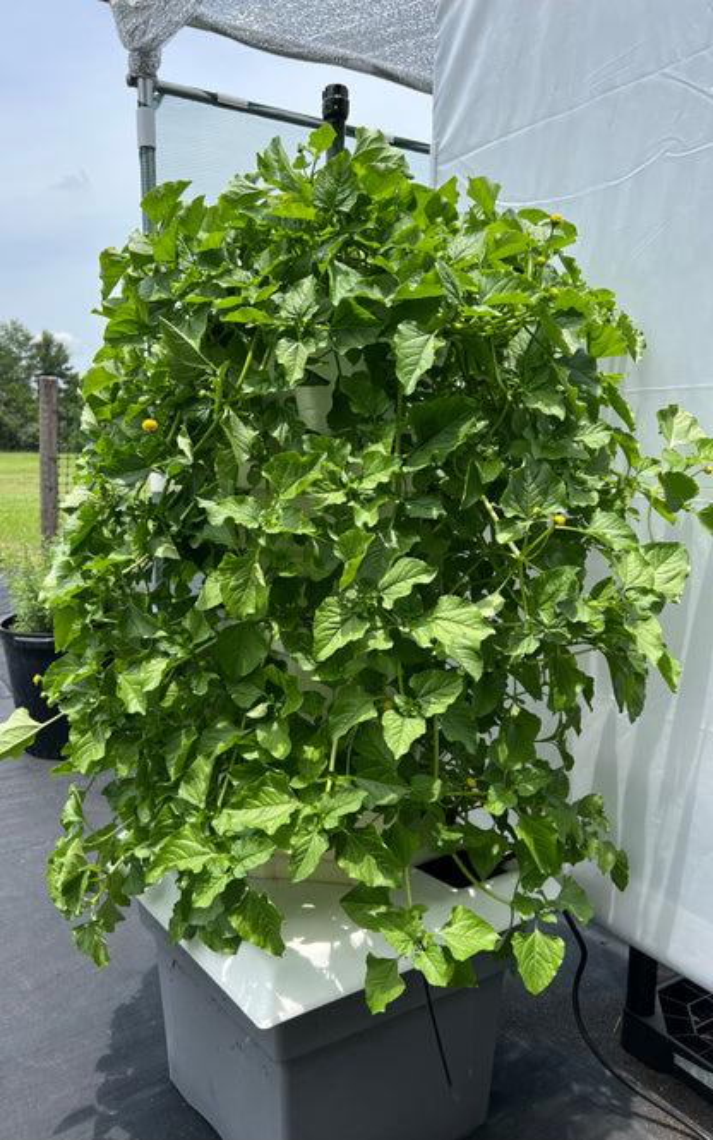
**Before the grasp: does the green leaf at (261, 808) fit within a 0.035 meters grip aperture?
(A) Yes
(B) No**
(B) No

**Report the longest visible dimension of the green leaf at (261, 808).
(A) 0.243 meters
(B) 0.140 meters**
(B) 0.140 meters

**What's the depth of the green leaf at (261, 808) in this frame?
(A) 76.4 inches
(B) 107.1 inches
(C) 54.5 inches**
(A) 76.4 inches

